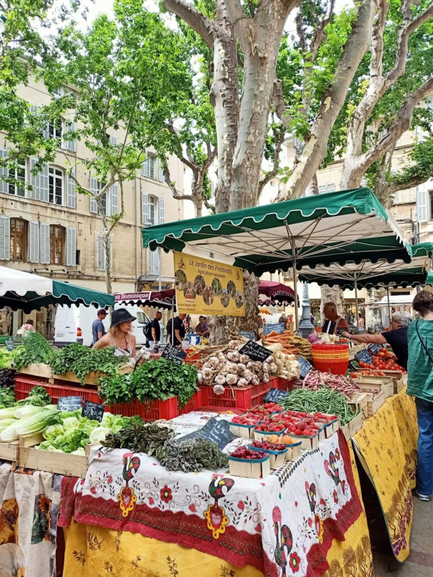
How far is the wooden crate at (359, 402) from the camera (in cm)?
373.8
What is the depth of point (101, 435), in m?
2.820
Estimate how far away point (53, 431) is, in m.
3.004
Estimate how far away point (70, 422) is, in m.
3.137
